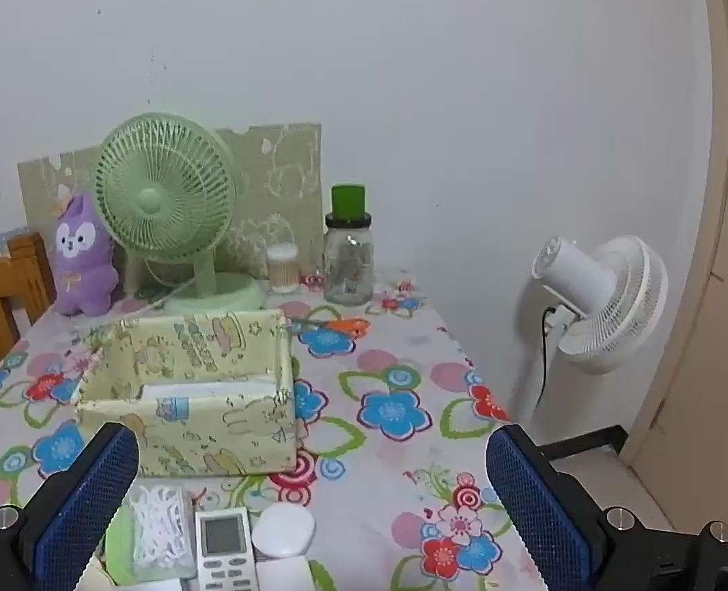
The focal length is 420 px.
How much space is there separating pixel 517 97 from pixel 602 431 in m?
1.157

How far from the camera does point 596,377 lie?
113.5cm

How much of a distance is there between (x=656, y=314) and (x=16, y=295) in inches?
48.54

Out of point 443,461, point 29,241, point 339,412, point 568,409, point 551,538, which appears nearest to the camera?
point 551,538

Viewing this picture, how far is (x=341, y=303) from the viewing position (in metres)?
0.686

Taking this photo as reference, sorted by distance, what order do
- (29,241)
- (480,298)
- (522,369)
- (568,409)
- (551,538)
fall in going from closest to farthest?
(551,538) < (29,241) < (480,298) < (522,369) < (568,409)

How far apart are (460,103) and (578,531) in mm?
787

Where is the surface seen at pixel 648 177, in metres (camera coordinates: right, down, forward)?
(0.739, -0.301, 0.870)

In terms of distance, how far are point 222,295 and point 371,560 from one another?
0.495 meters

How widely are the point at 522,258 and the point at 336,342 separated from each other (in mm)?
517

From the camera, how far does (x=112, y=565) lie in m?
0.241

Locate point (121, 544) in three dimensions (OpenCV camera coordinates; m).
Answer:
(-0.195, 0.208, 0.261)

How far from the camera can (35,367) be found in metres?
0.479

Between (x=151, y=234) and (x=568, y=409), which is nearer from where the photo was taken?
(x=151, y=234)

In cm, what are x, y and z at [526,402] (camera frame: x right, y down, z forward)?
(45.9, 29.0, 108.5)

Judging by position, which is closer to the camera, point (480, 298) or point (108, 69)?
point (108, 69)

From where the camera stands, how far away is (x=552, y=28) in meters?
0.681

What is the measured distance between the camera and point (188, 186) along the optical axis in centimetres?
48.3

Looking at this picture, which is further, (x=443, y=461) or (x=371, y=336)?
(x=371, y=336)

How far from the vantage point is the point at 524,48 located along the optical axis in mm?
693

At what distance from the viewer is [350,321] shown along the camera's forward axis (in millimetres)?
639

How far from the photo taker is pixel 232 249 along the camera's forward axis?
29.76 inches

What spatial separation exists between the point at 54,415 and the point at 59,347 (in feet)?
0.588
